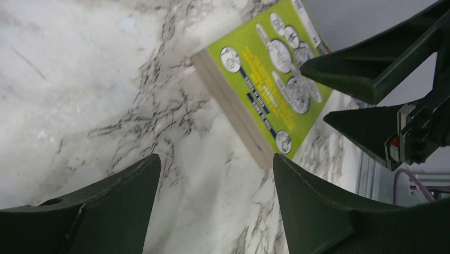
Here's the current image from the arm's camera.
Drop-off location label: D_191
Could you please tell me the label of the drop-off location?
The drop-off location label is D_191.
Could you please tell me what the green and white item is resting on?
A marbled surface
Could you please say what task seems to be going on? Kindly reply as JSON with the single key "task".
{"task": "handling a green item on a marbled surface with grippers"}
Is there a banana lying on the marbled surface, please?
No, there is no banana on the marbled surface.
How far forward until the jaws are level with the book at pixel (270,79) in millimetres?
103 mm.
